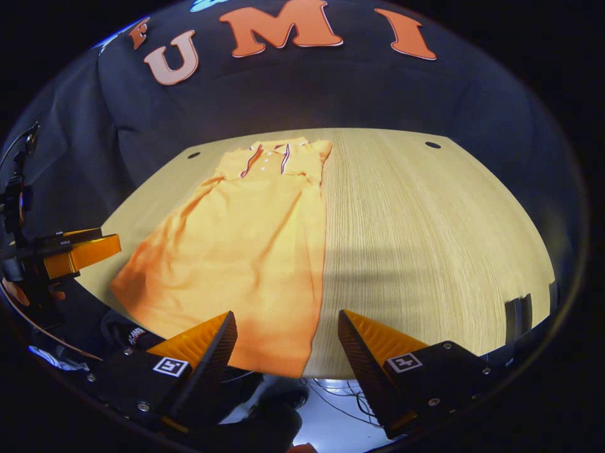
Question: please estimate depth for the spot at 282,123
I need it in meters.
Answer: roughly 0.636 meters

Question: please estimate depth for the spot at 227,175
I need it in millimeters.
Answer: roughly 418 millimeters

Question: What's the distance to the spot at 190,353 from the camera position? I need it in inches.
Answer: roughly 2.9 inches

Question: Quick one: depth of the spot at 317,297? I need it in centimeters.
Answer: roughly 19.8 centimeters

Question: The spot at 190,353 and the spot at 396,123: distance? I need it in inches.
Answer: roughly 31.8 inches

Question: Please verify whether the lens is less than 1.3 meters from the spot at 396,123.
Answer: yes

